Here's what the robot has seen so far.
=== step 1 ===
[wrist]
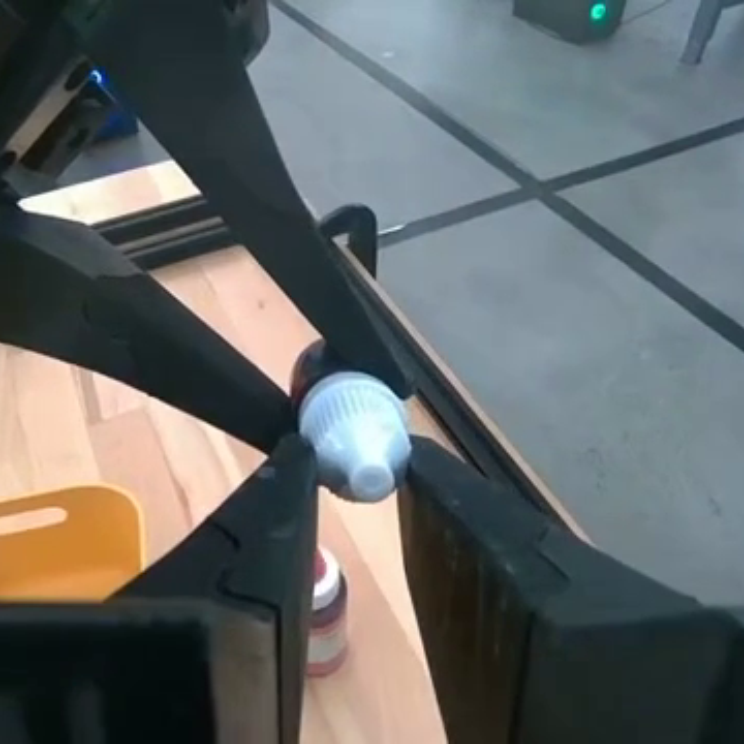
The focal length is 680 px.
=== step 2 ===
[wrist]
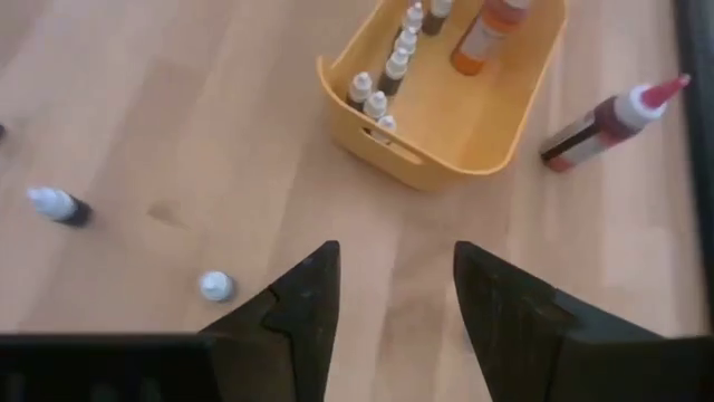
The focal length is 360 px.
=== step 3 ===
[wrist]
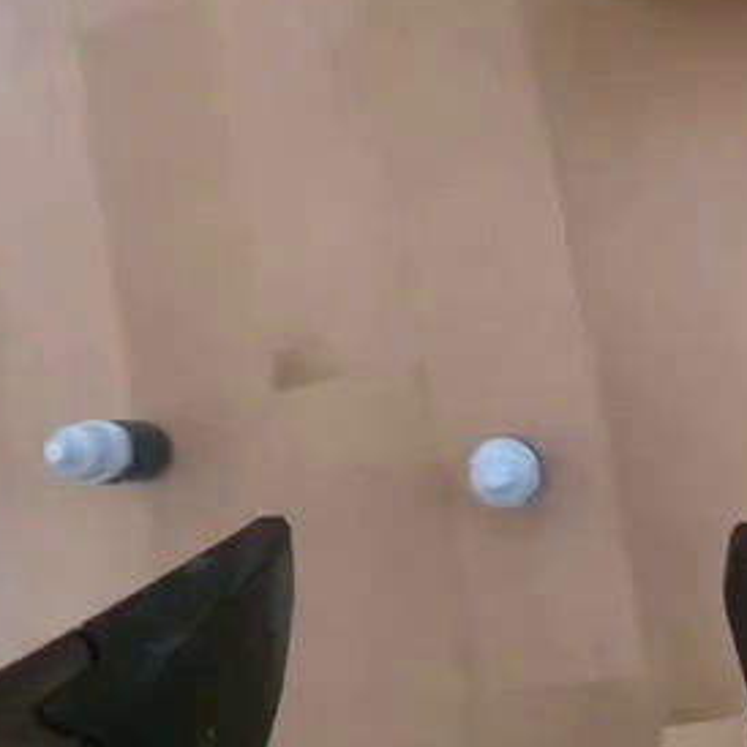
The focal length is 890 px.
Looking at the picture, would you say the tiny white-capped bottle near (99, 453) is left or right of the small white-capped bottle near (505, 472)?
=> left
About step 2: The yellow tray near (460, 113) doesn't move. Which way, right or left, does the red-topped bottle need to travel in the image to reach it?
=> left
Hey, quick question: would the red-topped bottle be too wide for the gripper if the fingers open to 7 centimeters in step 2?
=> no
